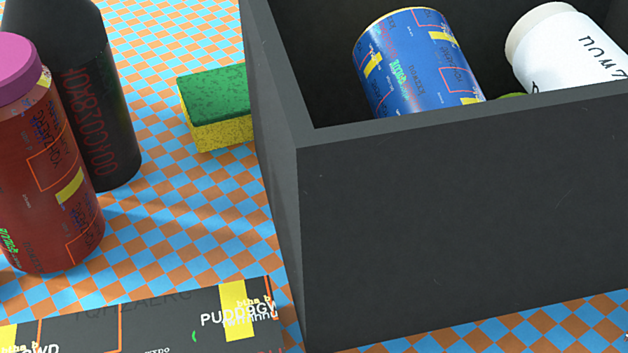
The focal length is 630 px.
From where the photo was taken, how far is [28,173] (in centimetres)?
37.0

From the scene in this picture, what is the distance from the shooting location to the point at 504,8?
47.2 cm

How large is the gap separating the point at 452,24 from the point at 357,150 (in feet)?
0.783

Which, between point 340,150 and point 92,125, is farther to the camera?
point 92,125

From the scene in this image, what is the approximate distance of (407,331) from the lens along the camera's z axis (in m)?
0.388

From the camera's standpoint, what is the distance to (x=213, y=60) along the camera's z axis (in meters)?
0.622

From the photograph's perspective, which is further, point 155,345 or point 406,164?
point 155,345

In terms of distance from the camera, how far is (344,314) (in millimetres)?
359

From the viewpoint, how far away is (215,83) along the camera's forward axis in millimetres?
535

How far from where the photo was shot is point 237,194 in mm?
486

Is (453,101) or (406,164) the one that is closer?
(406,164)

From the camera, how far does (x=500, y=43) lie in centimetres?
49.5

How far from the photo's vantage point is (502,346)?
38.6cm

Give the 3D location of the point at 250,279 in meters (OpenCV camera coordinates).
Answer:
(-0.039, 0.064, 0.389)

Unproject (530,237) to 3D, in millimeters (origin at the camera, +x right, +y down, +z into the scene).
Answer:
(121, 34, 350)

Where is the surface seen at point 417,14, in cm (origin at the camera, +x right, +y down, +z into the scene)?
(6.3, -10.0, 38.5)

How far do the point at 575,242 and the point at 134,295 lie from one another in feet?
0.918

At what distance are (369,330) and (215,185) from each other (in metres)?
0.182

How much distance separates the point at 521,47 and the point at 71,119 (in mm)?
319

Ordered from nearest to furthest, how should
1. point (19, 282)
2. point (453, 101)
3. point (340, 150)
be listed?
point (340, 150)
point (453, 101)
point (19, 282)

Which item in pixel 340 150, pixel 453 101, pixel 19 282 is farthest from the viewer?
pixel 19 282

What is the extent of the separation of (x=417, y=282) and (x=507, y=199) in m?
0.071

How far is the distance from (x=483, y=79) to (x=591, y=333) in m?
0.219
